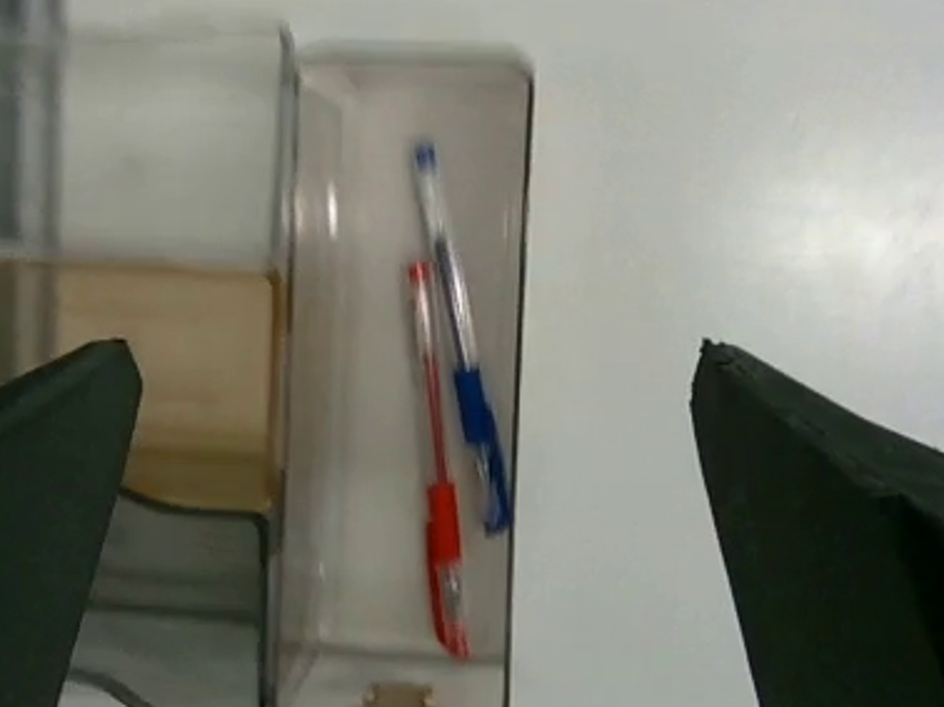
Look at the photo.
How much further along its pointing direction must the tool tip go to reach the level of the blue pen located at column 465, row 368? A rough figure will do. 12 centimetres
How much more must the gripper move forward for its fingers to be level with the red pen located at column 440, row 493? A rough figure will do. 8 centimetres
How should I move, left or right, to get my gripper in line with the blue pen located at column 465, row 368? Right
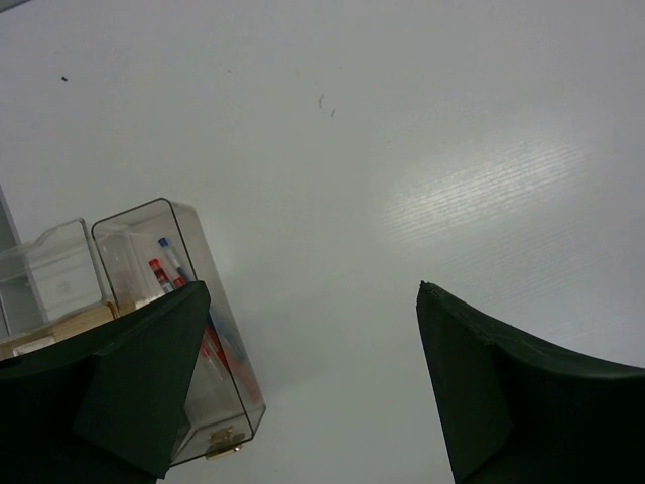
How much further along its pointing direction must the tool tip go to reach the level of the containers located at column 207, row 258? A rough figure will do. 17 centimetres
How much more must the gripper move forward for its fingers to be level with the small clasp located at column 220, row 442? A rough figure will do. 1 centimetre
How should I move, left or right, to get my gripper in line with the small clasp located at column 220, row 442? Left
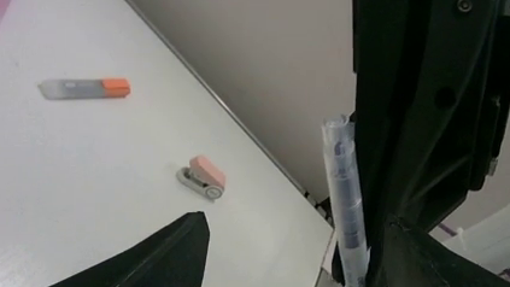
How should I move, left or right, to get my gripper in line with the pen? Right
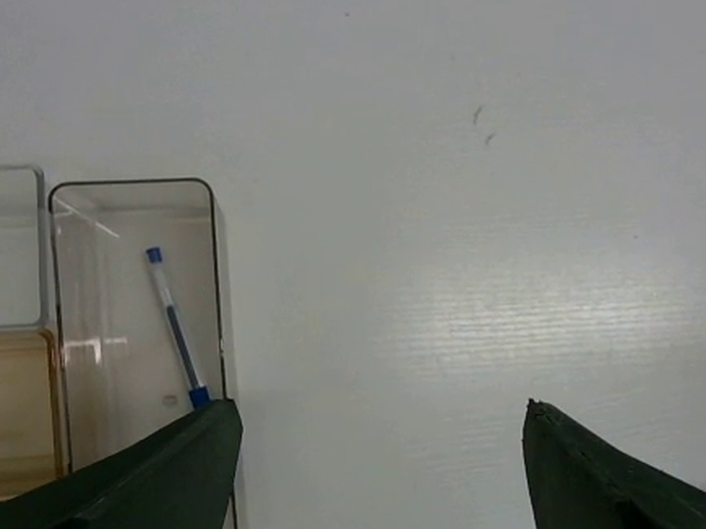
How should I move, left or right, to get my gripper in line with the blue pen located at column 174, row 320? Left
